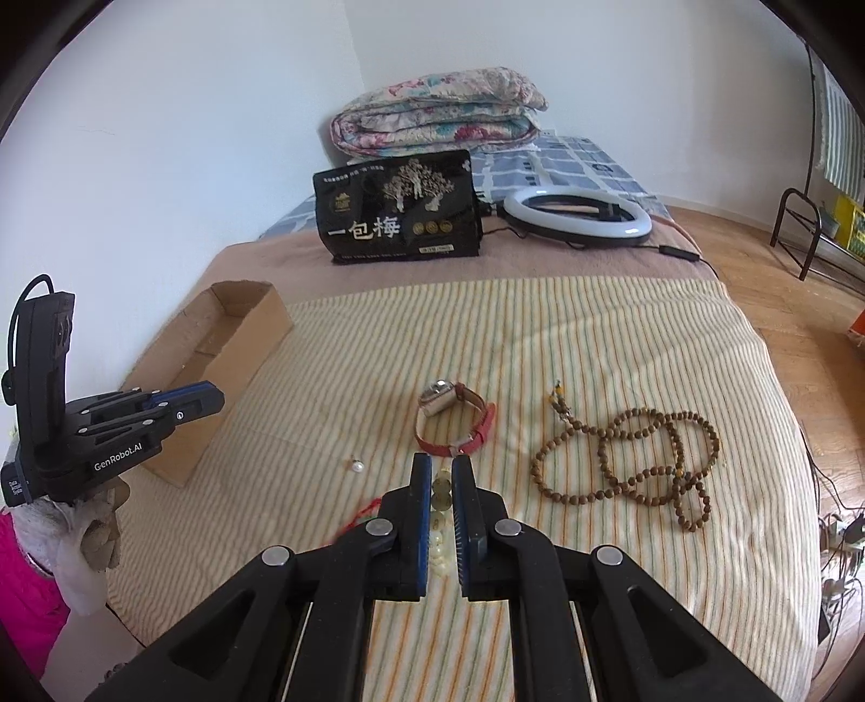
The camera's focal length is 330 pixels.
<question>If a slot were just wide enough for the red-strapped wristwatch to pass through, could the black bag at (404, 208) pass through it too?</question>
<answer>no</answer>
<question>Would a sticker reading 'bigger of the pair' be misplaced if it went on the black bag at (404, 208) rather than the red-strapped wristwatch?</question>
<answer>no</answer>
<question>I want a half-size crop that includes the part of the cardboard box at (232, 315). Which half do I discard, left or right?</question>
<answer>right</answer>
